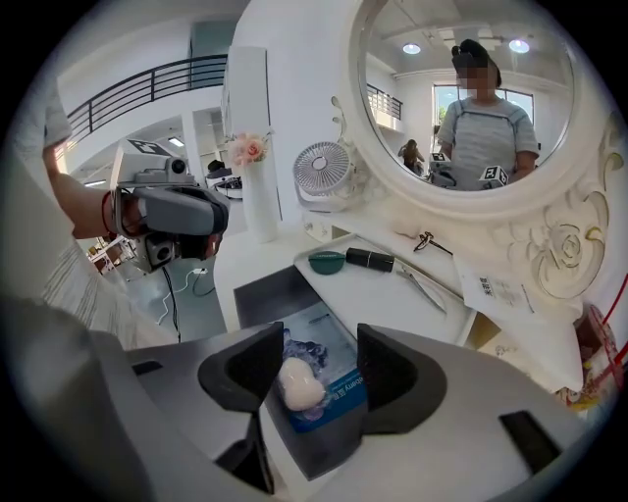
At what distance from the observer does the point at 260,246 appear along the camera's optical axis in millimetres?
438

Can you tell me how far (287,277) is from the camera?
0.248 metres

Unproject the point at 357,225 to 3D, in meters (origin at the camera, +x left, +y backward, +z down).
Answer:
(-0.090, -0.314, -0.058)

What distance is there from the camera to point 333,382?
0.476ft

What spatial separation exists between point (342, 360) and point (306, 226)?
0.366 meters

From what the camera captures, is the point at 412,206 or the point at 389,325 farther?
the point at 412,206

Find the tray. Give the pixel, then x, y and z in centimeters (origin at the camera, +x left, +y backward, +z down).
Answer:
(392, 304), at (-9.3, -16.2, 6.3)

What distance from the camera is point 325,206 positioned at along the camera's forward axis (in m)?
0.398

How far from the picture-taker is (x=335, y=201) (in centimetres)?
39.6

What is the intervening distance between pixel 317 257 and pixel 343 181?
20.7 centimetres

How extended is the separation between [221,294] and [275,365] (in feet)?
0.898

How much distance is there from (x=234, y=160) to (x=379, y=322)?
1.501ft

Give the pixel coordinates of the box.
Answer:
(348, 394)

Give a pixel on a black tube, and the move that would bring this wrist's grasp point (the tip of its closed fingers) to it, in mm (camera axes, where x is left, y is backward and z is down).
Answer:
(370, 259), offset (-88, -108, -43)

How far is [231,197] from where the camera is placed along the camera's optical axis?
1.060 metres

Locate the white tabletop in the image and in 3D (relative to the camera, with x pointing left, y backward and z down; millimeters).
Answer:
(245,269), at (178, -352, 42)

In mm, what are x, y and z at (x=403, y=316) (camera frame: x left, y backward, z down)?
(-100, -147, 73)

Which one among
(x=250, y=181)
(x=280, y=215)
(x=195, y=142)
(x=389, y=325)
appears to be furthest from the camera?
(x=195, y=142)

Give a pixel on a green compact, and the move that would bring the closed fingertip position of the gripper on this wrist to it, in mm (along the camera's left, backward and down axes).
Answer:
(326, 262), offset (-22, -115, -38)

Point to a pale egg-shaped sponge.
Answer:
(300, 384)

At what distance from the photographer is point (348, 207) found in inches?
15.28

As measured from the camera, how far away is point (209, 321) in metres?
1.014

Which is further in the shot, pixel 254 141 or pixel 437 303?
pixel 254 141
